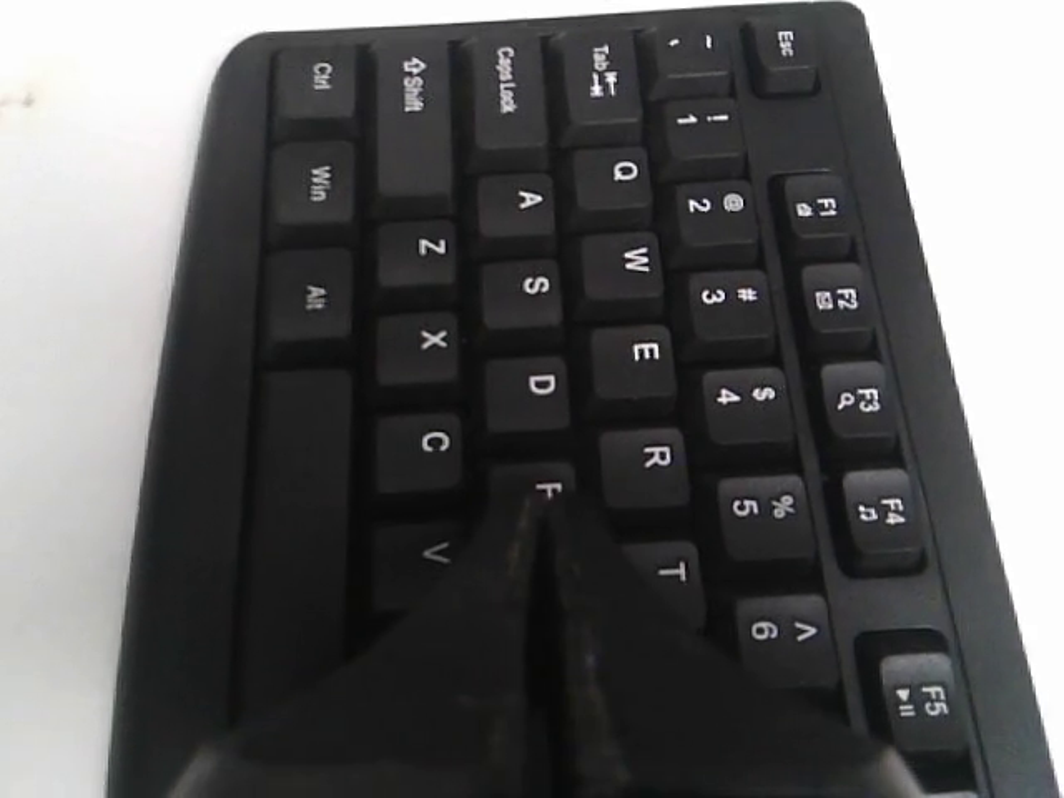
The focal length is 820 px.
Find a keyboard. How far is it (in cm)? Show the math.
Pixel: (596, 256)
Opposite edges: (157, 400), (958, 400)
Size in pixels = 958 − 157 = 801 px
Real size ≈ 14.3 cm
Depth = focal length × real size / size in pixels = 820 × 14.3 / 801 = 14.6 cm
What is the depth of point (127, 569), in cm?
14.9
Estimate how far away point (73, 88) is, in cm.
18.7
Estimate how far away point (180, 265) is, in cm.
16.0
